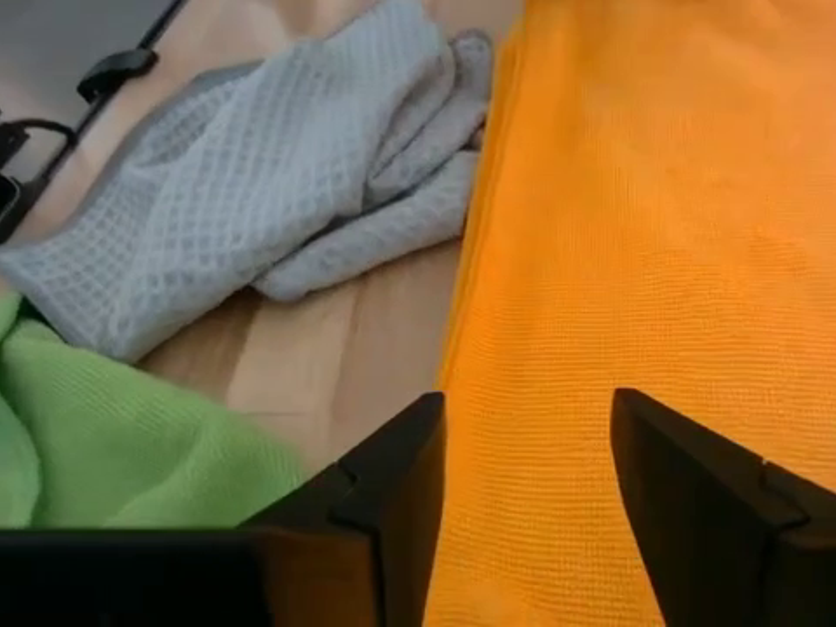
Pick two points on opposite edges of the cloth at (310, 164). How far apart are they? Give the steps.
Real span ≈ 22.6 cm
Edge pixels: (18, 287), (489, 90)
Span in the image = √((489 − 18)² + (287 − 90)²) = 511 px
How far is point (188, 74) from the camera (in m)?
0.377
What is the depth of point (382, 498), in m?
0.064
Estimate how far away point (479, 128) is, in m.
0.245
